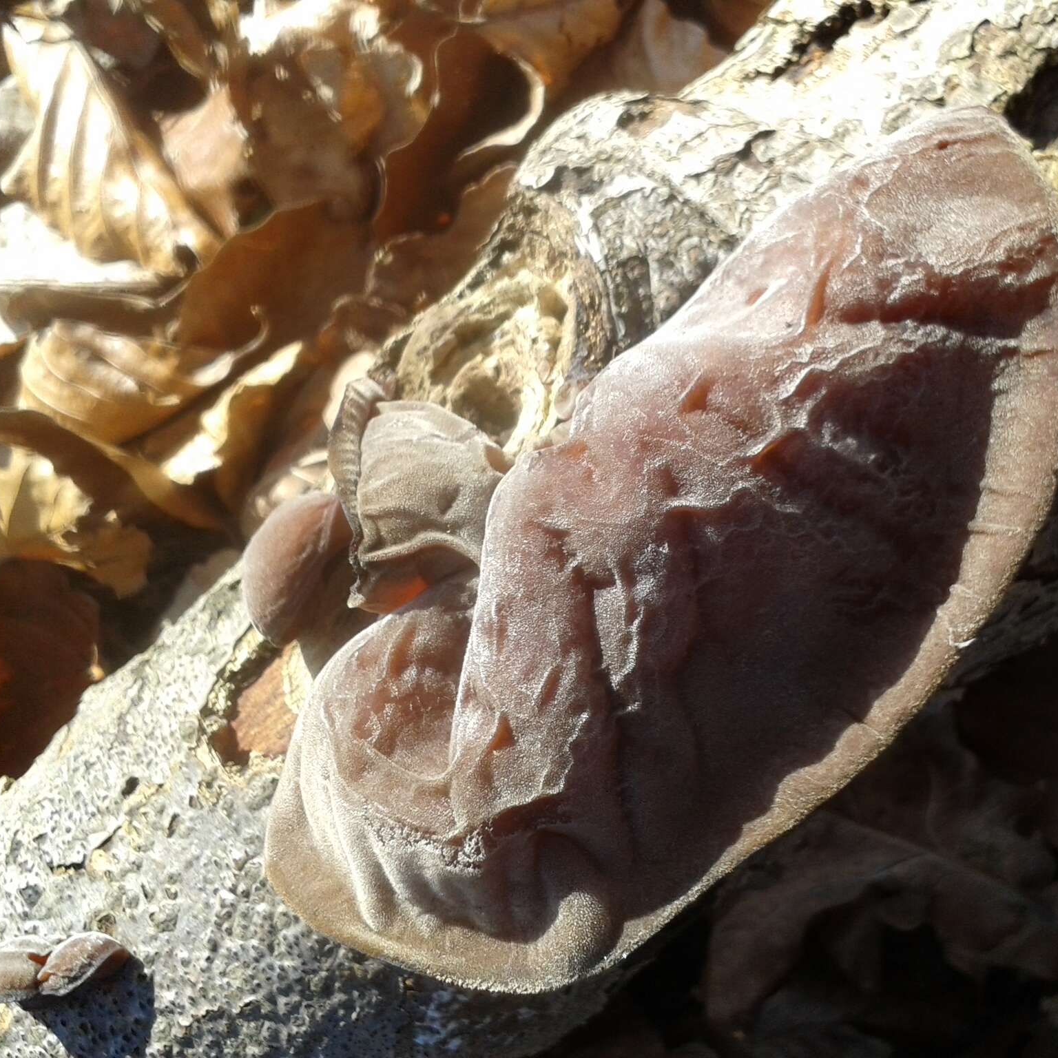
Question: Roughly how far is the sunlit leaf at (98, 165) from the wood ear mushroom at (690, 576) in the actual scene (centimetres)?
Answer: approximately 12.9 centimetres

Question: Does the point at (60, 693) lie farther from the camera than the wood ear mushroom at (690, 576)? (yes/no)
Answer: yes

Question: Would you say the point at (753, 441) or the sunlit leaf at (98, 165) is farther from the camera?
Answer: the sunlit leaf at (98, 165)

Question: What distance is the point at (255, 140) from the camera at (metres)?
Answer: approximately 0.200 metres

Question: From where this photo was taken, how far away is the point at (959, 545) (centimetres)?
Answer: approximately 11.9 centimetres

